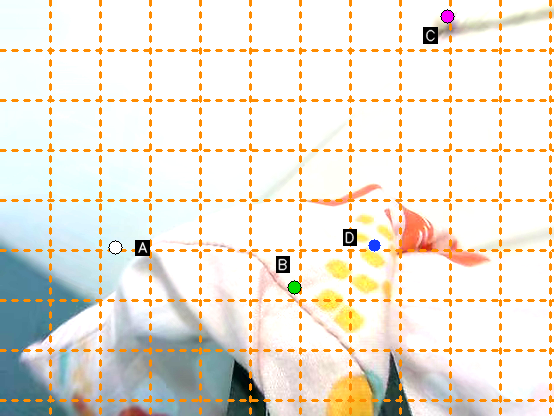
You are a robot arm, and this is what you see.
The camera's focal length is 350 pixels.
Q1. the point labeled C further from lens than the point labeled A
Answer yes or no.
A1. Yes.

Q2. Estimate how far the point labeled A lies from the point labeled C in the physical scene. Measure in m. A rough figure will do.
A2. Roughly 1.14 metres.

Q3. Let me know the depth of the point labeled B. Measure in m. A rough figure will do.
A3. Roughly 0.07 metres.

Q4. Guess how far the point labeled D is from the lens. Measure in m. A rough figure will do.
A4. Roughly 0.09 metres.

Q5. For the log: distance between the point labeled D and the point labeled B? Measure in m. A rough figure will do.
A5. Roughly 0.03 metres.

